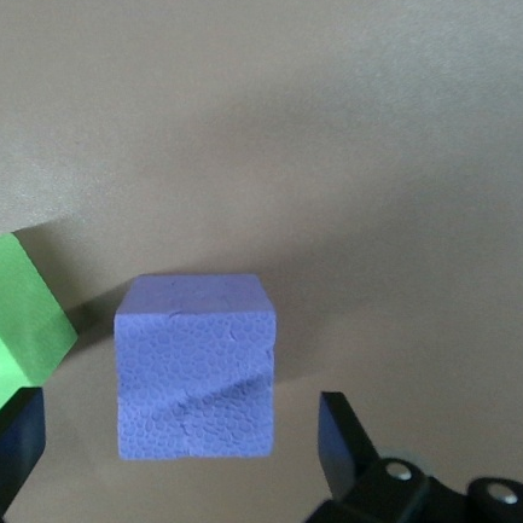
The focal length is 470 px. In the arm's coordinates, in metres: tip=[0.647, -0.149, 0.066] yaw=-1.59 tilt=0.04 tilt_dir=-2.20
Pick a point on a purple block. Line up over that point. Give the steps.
Purple block: pixel (192, 335)
Going straight down, the gripper lands at: (182, 403)
Offset right in the image: about 0.003 m
Offset up in the image: about 0.026 m
Image right, in the arm's axes = (cos(yaw), sin(yaw)) = (cos(-1.59), sin(-1.59)) = (-0.019, -1.000)
Image up, in the arm's axes = (-sin(yaw), cos(yaw)) = (1.000, -0.019)
Move = offset right * image right + offset up * image up = 0.003 * (-0.019, -1.000) + 0.026 * (1.000, -0.019) = (0.026, -0.003) m
Goal = tip + move = (0.647, -0.149) + (0.026, -0.003) = (0.673, -0.152) m
Distance to move = sqrt(0.026^2 + (-0.003)^2) = 0.026 m
Lined up already (within 0.02 m)? 0.026 >= 0.02, so no
